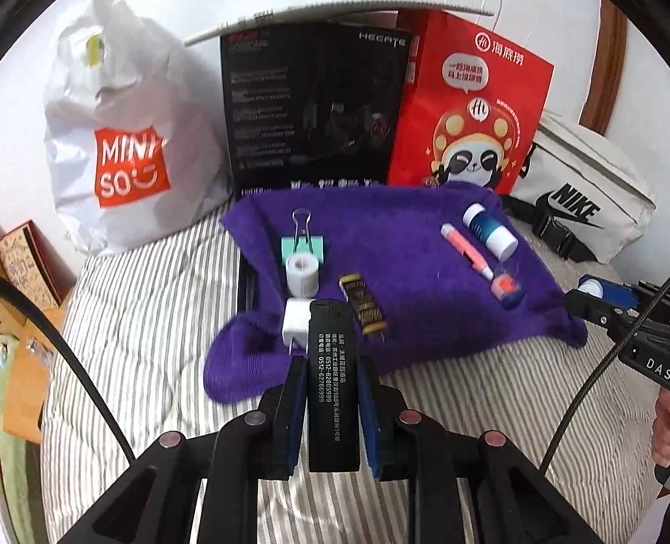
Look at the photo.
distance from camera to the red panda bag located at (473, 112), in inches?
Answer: The red panda bag located at (473, 112) sits about 11.6 inches away.
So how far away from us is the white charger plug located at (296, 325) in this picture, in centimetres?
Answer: It's about 20.4 centimetres away.
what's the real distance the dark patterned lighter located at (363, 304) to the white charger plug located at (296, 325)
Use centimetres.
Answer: Approximately 6.4 centimetres.
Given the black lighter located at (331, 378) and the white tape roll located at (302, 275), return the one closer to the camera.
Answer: The black lighter is nearer.
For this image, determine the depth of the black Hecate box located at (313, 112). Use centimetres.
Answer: About 28.7 centimetres from the camera.
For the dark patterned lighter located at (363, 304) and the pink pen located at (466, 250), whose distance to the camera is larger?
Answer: The pink pen is further away.
